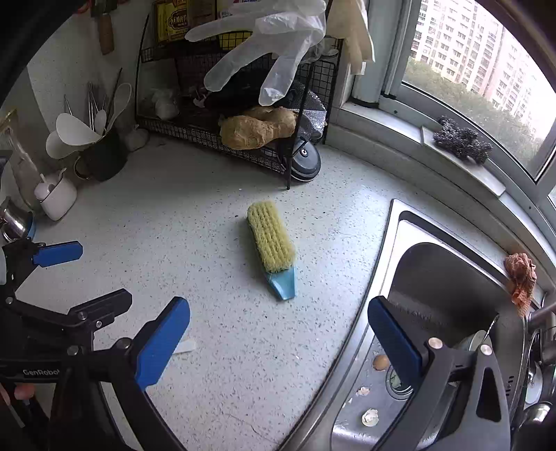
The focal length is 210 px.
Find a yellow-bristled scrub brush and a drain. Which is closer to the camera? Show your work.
Yellow-bristled scrub brush: at (275, 246), depth ≈ 21.5 cm
Drain: at (396, 389), depth ≈ 30.8 cm
Compare the depths: 21.5 < 30.8
Closer to the camera: yellow-bristled scrub brush
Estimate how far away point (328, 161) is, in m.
0.337
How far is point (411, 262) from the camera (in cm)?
30.3
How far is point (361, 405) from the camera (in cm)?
28.9
